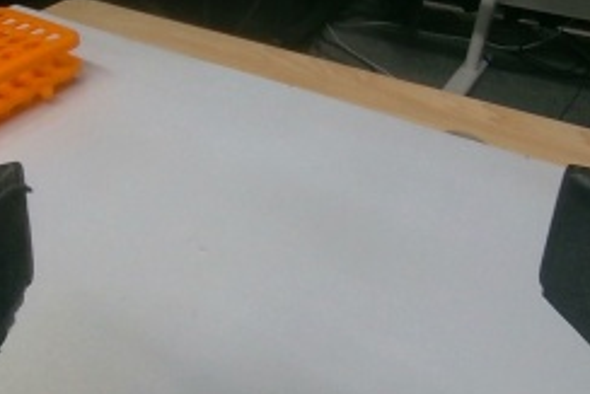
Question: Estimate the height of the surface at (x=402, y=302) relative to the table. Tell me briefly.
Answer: It's 0.0 centimetres up.

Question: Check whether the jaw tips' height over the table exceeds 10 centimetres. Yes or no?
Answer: Yes

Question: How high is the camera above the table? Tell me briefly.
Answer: It's 24.3 centimetres up.

